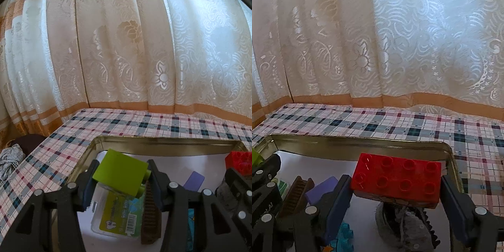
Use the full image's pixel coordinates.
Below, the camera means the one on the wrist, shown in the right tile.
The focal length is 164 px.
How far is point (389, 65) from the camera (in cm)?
31.4
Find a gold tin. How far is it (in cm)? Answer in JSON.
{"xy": [366, 143], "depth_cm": 20.8}
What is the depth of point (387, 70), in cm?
32.0
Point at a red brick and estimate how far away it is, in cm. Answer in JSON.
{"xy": [397, 178], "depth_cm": 10.7}
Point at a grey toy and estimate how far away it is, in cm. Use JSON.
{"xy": [406, 228], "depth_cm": 11.9}
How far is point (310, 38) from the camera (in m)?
0.309
